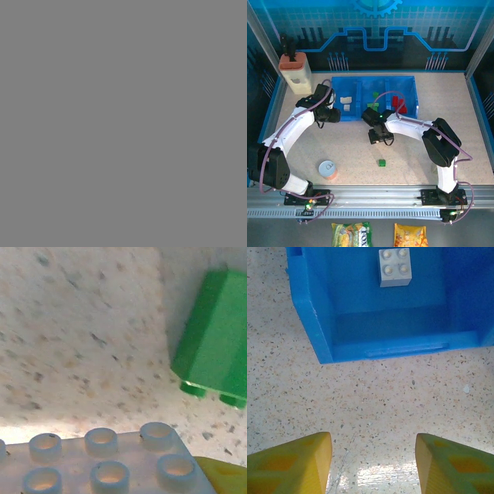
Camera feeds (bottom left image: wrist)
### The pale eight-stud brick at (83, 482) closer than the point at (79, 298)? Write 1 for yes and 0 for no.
1

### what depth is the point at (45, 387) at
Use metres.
approx. 0.115 m

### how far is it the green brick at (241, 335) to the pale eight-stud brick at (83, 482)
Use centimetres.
approx. 6.8 cm

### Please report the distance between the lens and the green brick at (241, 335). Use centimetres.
approx. 10.6 cm

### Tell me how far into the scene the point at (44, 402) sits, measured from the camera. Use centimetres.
approx. 11.7 cm

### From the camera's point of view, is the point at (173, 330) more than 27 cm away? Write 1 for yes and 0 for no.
0

